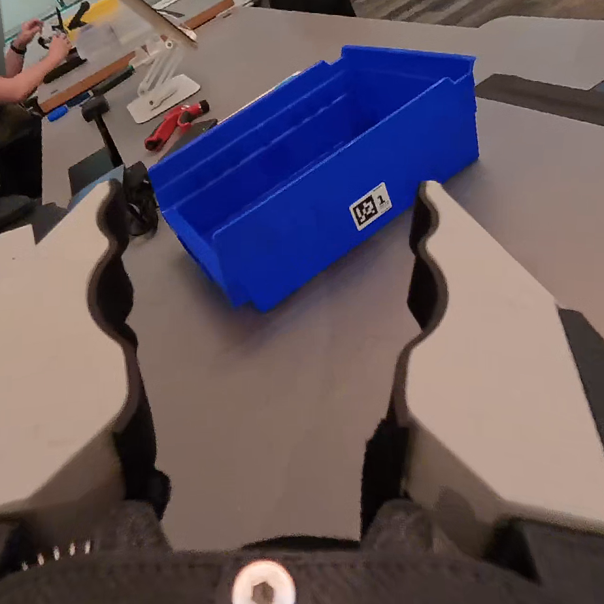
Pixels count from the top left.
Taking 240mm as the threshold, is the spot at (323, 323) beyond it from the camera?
yes

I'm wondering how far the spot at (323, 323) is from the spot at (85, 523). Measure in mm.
about 372mm

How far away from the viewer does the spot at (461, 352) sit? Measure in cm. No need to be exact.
about 8cm

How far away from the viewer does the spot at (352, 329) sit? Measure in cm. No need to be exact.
about 42cm

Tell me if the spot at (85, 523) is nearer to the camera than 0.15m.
yes

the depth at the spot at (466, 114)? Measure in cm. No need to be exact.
about 47cm

